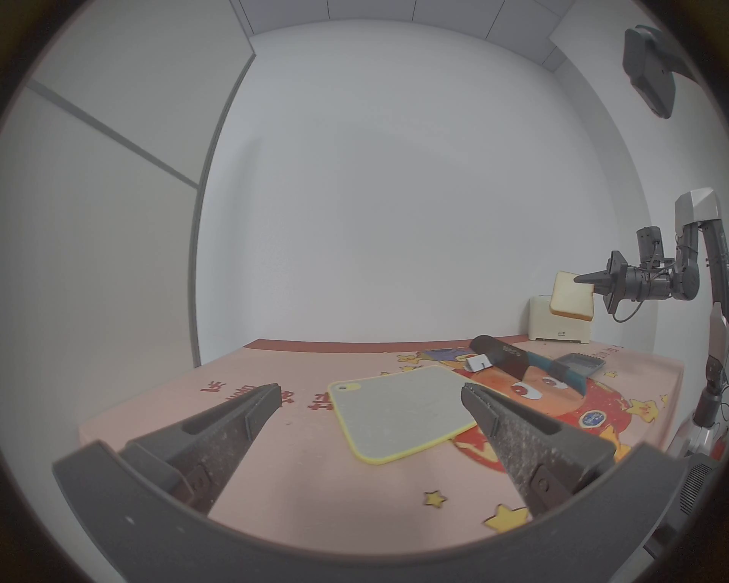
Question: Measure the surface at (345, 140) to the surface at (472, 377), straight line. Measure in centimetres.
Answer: 87 centimeters

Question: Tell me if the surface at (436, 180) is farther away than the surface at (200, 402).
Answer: yes

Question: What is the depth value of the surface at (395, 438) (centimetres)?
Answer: 20 centimeters

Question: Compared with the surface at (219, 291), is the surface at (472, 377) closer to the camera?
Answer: yes

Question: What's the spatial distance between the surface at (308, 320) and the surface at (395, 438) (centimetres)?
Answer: 51 centimeters

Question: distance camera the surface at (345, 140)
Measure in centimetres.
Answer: 65 centimeters

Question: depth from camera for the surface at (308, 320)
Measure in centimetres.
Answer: 65 centimeters

